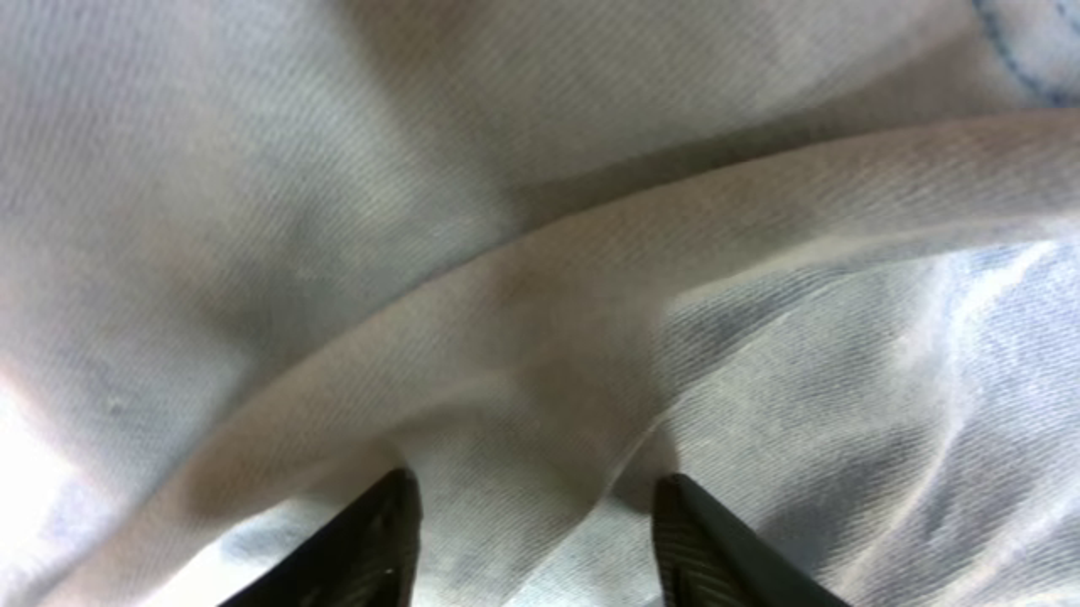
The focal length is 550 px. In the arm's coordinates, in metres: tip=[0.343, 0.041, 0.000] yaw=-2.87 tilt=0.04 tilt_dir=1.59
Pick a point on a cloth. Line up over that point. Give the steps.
Cloth: pixel (557, 250)
Spot straight below the gripper: (534, 498)
Error right in the picture ≈ 0.003 m
Error up in the picture ≈ 0.046 m
Picture right, in the arm's axes = (cos(yaw), sin(yaw)) = (cos(-2.87), sin(-2.87)) = (-0.963, -0.268)
Picture up, in the arm's axes = (-sin(yaw), cos(yaw)) = (0.268, -0.963)
Move = error right × picture right + error up × picture up = 0.003 × (-0.963, -0.268) + 0.046 × (0.268, -0.963) = (0.009, -0.045) m
Target = tip + move = (0.343, 0.041) + (0.009, -0.045) = (0.352, -0.004) m
Distance to move = √(0.009² + (-0.045)²) = 0.046 m
Lined up already (within 0.02 m)? 0.046 ≥ 0.02, so no
